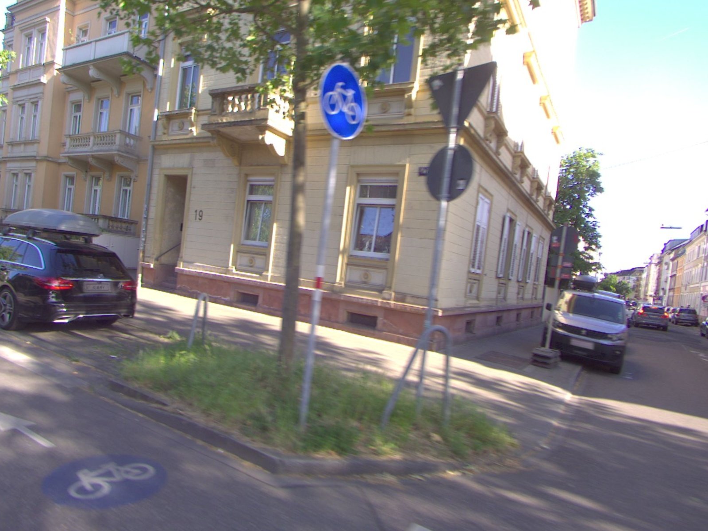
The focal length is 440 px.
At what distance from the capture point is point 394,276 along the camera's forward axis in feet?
32.1

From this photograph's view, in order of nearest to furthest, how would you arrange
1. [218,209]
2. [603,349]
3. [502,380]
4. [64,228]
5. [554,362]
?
1. [64,228]
2. [502,380]
3. [554,362]
4. [603,349]
5. [218,209]

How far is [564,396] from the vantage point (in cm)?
731

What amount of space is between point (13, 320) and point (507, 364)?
865 cm

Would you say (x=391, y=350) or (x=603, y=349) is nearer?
(x=391, y=350)

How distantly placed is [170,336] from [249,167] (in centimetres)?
592

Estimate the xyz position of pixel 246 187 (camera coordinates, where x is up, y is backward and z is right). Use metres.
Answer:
(2.10, -12.14, -3.02)

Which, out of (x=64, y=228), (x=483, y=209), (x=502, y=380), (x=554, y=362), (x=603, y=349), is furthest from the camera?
(x=483, y=209)

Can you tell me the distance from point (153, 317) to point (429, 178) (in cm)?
662

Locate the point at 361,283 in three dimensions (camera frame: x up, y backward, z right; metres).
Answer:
(-0.40, -10.20, 0.15)

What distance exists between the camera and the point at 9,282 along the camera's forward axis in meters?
6.28

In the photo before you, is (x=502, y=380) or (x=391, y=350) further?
(x=391, y=350)

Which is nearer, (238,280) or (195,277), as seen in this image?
(238,280)

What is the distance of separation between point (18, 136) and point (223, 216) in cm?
2187

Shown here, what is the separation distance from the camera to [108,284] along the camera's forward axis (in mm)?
6861

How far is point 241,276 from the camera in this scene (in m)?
11.8

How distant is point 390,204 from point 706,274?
214 feet

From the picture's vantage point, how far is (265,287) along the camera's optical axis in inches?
449

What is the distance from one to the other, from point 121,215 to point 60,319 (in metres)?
17.2

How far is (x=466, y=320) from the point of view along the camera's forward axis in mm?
11118

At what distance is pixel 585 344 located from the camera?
1041 centimetres

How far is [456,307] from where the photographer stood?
10218 mm

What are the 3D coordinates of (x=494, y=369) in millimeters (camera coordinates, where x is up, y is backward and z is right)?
(-1886, -8377, 2633)
